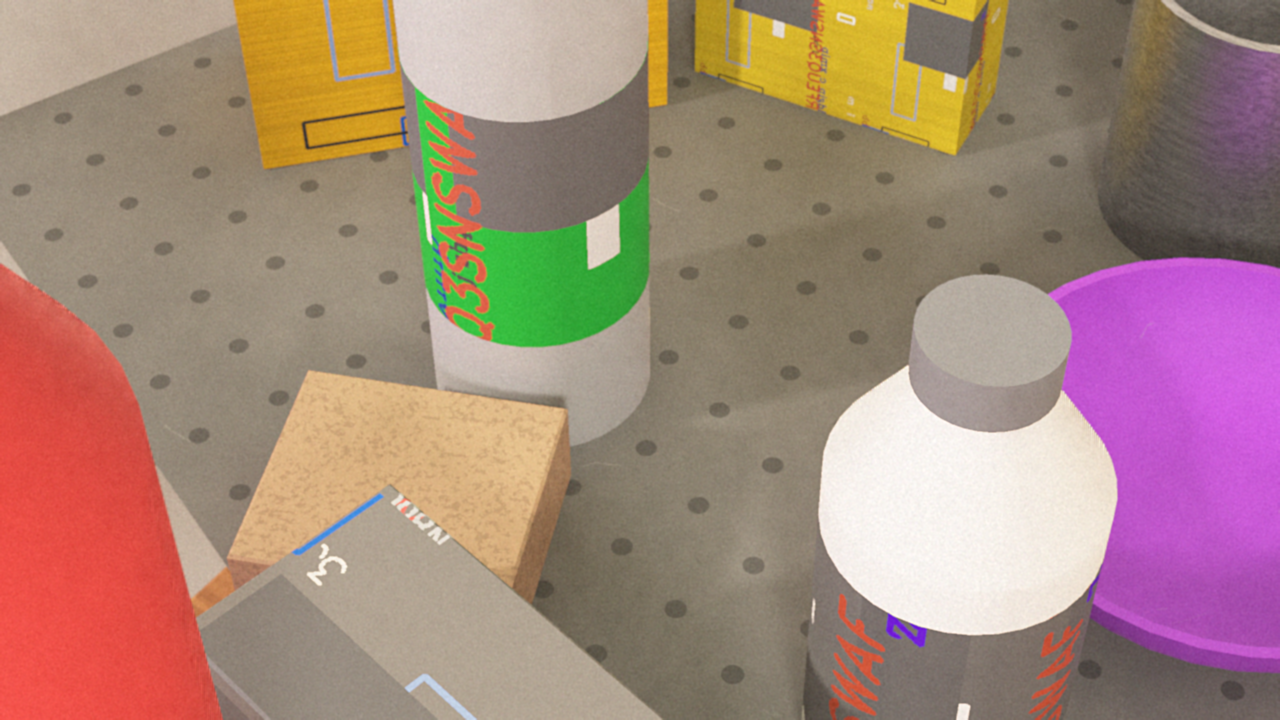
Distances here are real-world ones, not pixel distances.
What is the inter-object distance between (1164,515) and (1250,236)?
97 mm

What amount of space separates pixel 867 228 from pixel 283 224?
175 mm

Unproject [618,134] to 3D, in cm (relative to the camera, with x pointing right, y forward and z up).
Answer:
(-0.5, 50.5, 5.4)

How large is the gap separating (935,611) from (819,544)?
34 millimetres

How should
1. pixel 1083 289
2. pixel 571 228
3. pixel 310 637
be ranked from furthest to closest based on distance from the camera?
1. pixel 1083 289
2. pixel 571 228
3. pixel 310 637

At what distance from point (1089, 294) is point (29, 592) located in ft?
1.245

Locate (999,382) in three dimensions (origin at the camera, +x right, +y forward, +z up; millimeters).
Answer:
(67, 395, -4)

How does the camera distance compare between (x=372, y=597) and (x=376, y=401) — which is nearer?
(x=372, y=597)

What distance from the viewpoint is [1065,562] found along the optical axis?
0.418m

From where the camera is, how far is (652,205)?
0.639 meters

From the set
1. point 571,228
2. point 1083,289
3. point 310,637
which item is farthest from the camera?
point 1083,289

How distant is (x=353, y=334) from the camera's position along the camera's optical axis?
1.976 feet

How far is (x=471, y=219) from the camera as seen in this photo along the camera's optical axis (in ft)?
1.687

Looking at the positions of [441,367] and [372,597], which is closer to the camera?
[372,597]

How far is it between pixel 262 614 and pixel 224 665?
0.015 metres

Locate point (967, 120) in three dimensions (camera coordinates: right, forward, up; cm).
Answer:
(10.1, 65.1, 7.4)

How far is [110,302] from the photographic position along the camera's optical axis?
61.2 cm

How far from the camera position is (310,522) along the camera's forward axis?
1.704 feet

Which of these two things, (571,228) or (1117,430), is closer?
(571,228)

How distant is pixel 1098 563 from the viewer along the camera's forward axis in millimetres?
432

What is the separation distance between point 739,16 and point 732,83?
0.091ft

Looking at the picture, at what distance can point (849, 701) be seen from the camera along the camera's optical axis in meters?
0.460

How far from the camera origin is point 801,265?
0.620 metres
